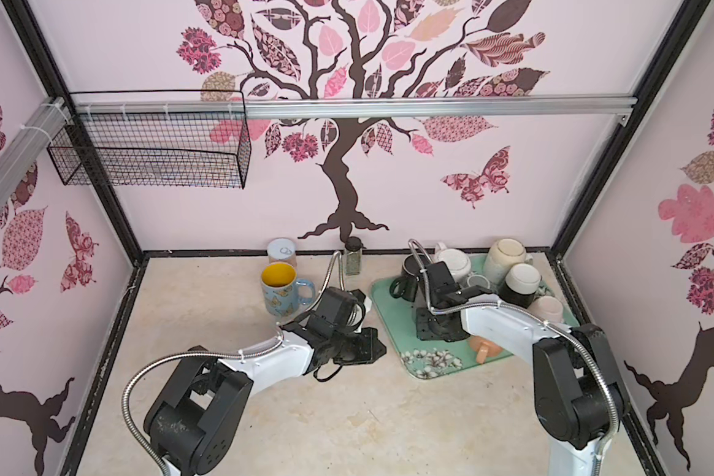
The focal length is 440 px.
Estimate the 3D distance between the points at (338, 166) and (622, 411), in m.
0.78
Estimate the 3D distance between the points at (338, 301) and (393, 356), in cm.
32.2
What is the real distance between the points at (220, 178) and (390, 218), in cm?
50.5
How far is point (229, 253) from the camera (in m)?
1.26
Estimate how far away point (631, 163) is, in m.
1.00
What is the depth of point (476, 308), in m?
0.69
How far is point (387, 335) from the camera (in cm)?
104.9
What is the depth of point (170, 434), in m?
0.51
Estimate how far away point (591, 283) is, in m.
1.18
